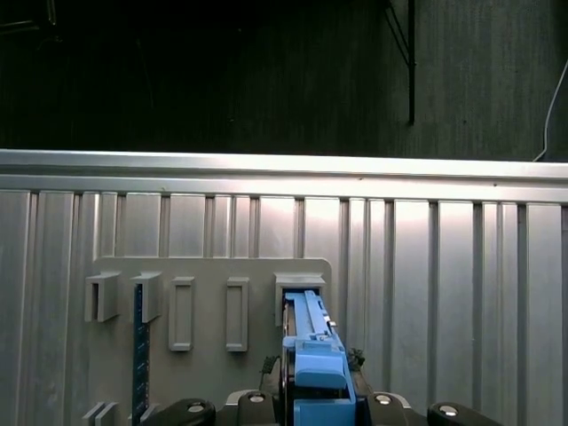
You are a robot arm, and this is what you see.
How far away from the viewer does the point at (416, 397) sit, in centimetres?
30.1 cm
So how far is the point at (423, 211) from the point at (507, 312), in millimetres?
114 mm
